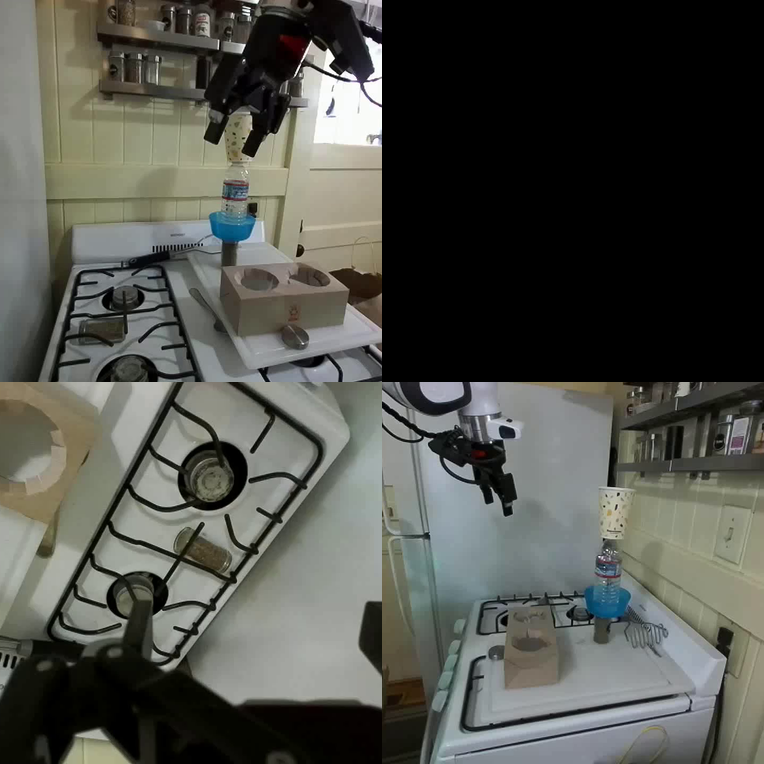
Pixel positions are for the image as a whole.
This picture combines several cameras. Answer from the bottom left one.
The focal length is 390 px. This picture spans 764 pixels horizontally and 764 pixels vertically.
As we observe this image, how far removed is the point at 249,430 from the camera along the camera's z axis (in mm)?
516

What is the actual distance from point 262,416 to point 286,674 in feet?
1.209

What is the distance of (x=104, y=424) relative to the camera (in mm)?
451

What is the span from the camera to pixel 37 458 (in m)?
0.414

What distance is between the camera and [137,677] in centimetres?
10.0

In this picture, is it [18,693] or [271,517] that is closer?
[18,693]

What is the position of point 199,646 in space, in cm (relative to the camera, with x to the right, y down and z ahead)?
(1.7, 14.7, 77.9)

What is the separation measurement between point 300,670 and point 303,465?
29.5 cm

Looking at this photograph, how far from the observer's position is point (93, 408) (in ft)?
1.348

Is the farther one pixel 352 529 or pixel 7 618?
pixel 7 618

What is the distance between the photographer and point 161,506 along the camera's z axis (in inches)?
20.04

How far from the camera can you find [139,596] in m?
0.617

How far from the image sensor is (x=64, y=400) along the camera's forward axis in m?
0.383

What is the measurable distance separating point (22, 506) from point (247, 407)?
0.302 m

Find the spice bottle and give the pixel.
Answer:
(204, 551)

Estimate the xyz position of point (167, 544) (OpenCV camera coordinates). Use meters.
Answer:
(-0.035, -0.044, 0.594)

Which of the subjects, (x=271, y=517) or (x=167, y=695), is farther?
(x=271, y=517)

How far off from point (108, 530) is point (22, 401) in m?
0.251
